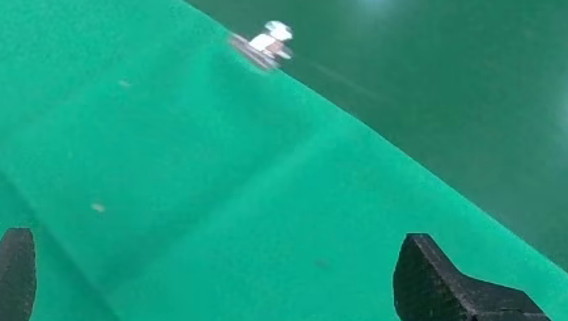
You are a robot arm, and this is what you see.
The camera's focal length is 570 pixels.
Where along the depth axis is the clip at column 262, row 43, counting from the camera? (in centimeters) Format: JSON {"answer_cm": 70.0}
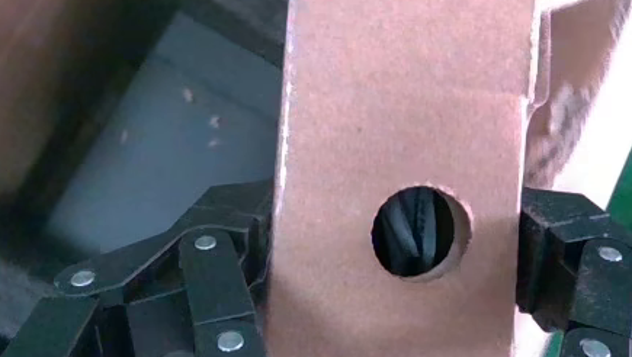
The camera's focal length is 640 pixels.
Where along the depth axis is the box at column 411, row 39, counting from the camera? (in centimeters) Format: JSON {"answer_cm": 12.7}
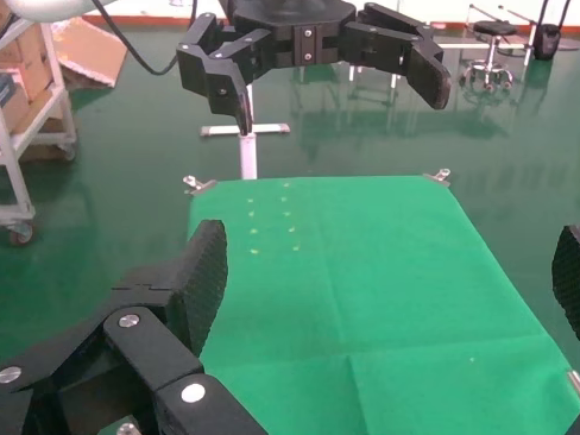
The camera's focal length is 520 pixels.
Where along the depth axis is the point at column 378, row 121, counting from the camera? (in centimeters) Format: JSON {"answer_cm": 314.4}
